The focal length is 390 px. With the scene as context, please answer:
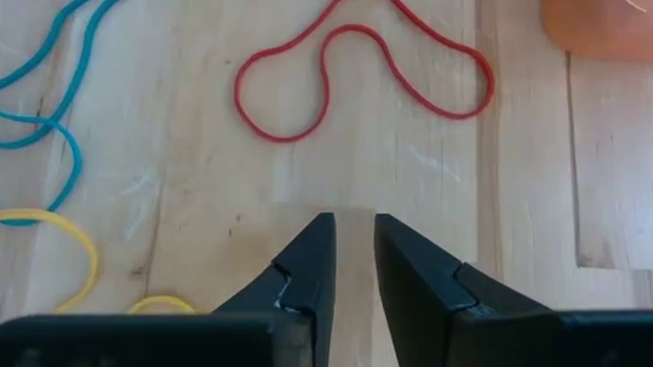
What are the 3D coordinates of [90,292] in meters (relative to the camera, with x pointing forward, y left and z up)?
(0.152, 0.090, -0.042)

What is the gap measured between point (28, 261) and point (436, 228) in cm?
16.1

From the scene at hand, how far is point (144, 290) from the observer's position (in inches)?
6.04

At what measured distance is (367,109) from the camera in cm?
16.9

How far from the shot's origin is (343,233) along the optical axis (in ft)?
0.53

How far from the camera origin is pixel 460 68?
17.5 centimetres

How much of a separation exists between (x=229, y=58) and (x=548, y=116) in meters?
0.14

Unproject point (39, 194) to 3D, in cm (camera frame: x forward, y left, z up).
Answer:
(15.5, 11.3, -0.4)

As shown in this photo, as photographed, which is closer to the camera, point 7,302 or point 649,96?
point 7,302

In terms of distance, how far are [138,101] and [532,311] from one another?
159 millimetres

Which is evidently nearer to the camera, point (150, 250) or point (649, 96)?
point (150, 250)

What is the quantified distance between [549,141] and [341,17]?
4.26 inches

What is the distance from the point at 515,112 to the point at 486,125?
0.051ft

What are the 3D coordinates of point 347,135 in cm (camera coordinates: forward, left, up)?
(16.7, -0.9, 2.1)

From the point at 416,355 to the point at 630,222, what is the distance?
0.15 metres

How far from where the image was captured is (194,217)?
0.16 metres

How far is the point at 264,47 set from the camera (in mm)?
169

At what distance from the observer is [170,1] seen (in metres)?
0.17

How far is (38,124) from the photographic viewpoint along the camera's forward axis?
15.8 centimetres

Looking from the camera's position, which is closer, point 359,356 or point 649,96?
point 359,356

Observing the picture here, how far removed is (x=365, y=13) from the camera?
0.574 ft
